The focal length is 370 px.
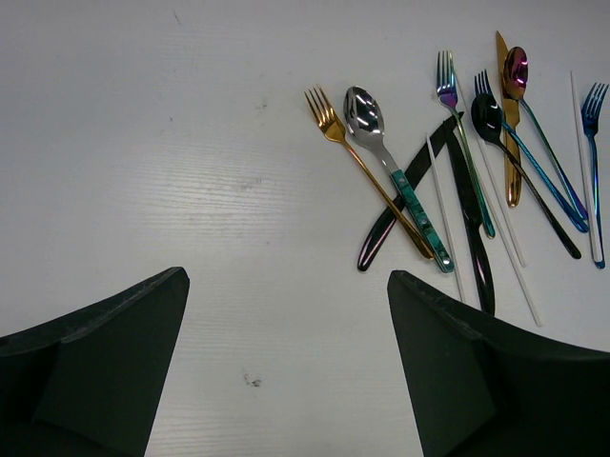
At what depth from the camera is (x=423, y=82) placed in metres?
0.413

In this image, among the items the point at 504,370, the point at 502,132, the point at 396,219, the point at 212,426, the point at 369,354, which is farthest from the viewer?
the point at 502,132

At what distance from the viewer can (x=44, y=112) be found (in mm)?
354

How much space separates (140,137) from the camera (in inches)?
14.23

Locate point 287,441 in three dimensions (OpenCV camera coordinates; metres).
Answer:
(-0.012, 0.184, 0.329)

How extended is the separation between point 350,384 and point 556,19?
1.630 ft

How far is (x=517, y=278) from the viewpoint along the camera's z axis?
0.386m

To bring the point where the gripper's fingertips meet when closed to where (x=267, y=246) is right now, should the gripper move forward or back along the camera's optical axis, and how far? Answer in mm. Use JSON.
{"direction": "forward", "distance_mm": 209}

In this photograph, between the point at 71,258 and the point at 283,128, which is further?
the point at 283,128

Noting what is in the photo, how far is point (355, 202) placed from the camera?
14.86 inches

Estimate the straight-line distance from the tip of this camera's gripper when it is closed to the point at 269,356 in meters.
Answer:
0.214

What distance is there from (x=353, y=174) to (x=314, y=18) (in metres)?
0.185

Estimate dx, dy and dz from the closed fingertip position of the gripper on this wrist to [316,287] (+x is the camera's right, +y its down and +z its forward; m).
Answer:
(0.020, 0.033, 0.208)

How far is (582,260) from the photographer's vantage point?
40.0 cm

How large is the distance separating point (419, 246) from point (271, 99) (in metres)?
0.214

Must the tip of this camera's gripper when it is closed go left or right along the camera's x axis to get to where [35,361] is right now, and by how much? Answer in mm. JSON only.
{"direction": "left", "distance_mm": 42}

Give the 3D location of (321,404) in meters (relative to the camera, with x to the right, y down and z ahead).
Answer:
(0.019, 0.155, 0.338)

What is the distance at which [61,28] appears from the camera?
371 millimetres

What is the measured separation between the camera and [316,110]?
1.275 feet

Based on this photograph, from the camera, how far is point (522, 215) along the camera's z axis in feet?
1.313

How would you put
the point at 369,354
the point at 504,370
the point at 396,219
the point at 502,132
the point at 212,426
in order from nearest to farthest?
the point at 504,370 < the point at 212,426 < the point at 369,354 < the point at 396,219 < the point at 502,132

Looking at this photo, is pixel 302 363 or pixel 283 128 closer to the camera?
pixel 302 363

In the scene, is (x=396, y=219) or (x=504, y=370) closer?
(x=504, y=370)

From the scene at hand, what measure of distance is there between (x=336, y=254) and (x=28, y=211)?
289 millimetres

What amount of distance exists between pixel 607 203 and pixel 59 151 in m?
0.582

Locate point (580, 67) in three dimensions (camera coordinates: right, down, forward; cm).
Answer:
(33.8, -20.3, 44.5)

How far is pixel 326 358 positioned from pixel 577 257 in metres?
0.294
